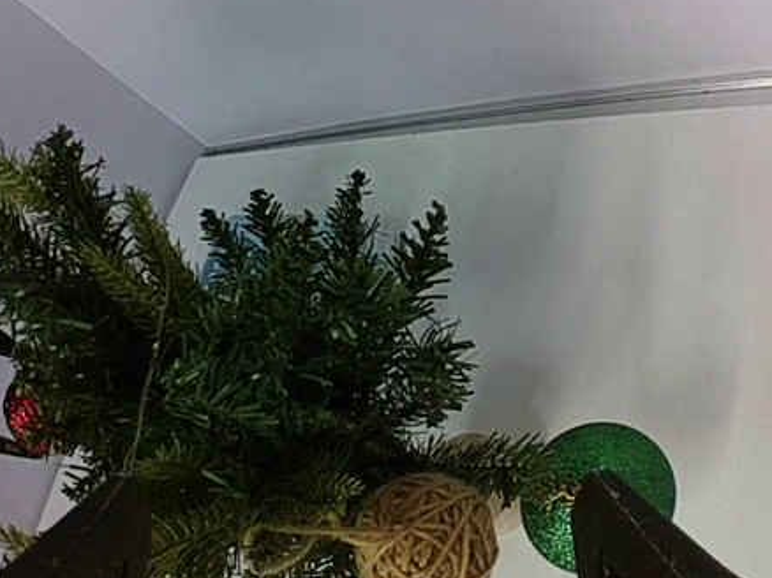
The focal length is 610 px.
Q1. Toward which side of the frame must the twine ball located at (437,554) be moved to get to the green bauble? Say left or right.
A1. right

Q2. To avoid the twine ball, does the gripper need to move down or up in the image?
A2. up

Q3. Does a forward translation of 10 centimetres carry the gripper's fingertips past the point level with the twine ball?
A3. yes

